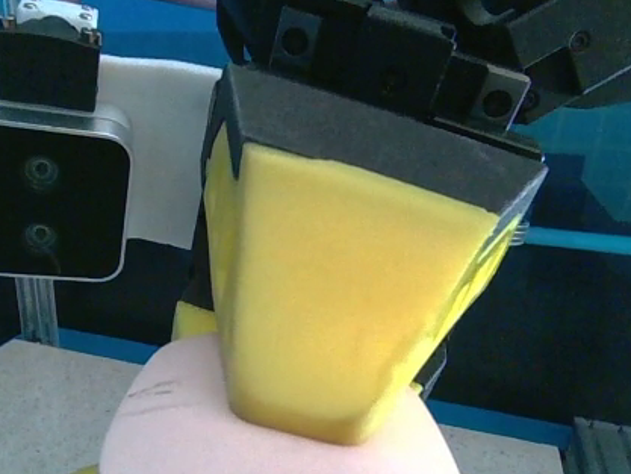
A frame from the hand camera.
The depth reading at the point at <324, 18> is 129mm.
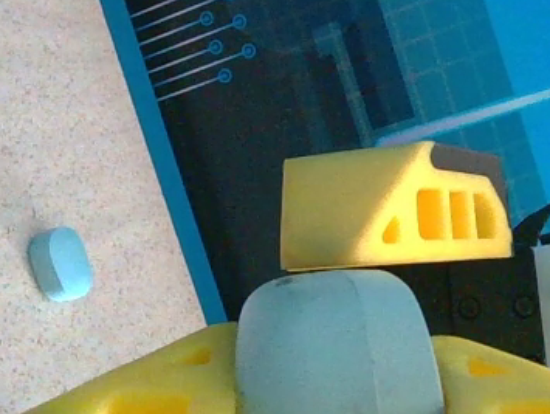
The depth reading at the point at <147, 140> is 732mm.
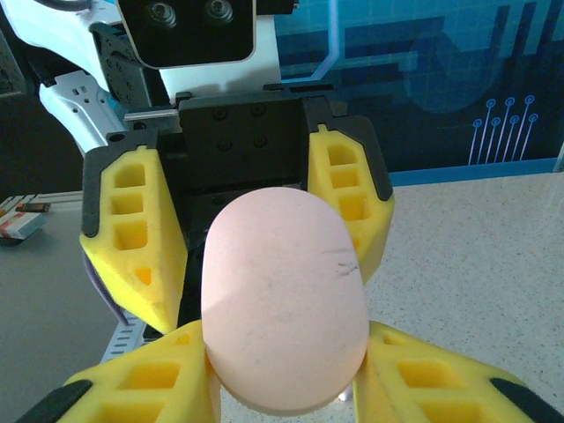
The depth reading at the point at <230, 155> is 156mm.
